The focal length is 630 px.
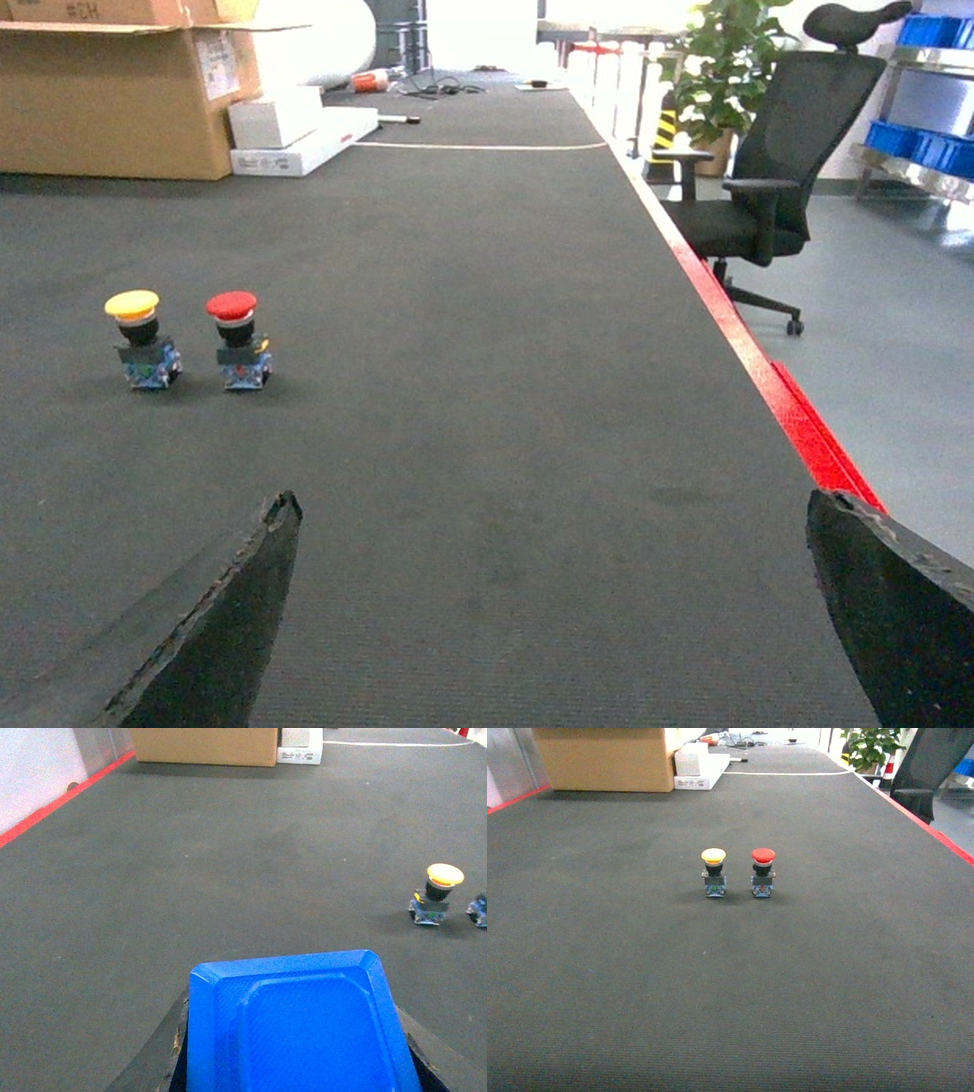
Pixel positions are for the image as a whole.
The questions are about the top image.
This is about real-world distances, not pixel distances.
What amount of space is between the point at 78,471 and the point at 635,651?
38.7 centimetres

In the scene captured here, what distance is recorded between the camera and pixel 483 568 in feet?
1.207

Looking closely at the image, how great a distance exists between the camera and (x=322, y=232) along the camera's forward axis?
2.977ft

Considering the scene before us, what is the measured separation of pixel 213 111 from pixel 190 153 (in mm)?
87

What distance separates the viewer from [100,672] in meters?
0.064

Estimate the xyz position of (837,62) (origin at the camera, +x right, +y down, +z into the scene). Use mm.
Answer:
(1133, -980, 2036)

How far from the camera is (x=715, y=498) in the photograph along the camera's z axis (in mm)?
423

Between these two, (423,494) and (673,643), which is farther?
(423,494)

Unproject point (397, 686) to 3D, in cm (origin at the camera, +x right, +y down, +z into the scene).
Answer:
(-4.4, 15.9, 30.5)

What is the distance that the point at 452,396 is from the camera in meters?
0.531

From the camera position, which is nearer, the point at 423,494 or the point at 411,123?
the point at 423,494

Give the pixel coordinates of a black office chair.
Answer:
[764,161]

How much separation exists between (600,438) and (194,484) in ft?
0.956

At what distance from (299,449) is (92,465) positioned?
0.142 metres

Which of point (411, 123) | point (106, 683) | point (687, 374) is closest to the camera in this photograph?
point (106, 683)

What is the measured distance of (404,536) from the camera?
0.388 m

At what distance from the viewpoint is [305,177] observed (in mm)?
1163

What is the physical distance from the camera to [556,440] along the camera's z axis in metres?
0.479
